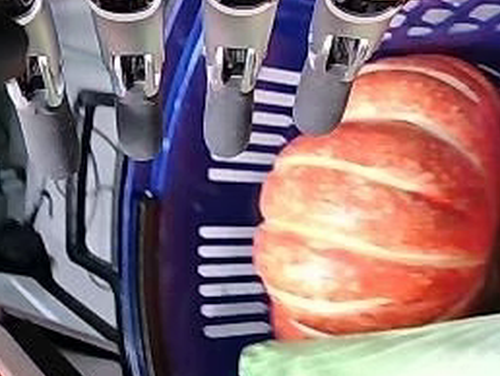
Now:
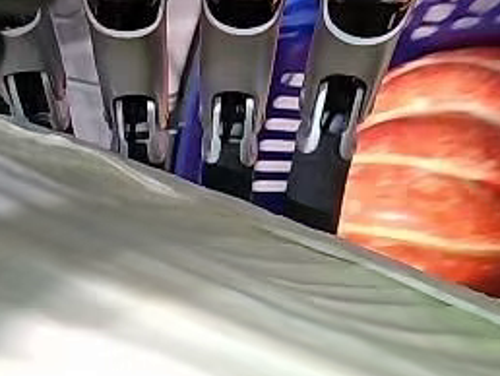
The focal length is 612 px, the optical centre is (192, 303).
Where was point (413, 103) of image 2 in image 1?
[362, 108]
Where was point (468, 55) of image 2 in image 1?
[419, 63]
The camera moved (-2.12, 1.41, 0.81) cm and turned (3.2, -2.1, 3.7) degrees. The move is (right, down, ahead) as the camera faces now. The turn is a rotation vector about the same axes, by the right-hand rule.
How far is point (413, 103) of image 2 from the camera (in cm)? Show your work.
Match in image 1: (362, 108)
Lens distortion: small
With the camera's turn undone = (362, 108) rotated by (-3.2, 2.1, -3.7) degrees = (372, 132)
Shift in x = 372 - 413 = -41 px
Pixels from centre = 372 - 192 = 180 px
Depth = (focal length * move right - pixels from centre * move ahead) / shift = (612 * (-2.12) - 180 * 0.81) / (-41) = (-1297.44 - 145.8) / (-41) = -1443.24 / (-41) = 35.2 cm
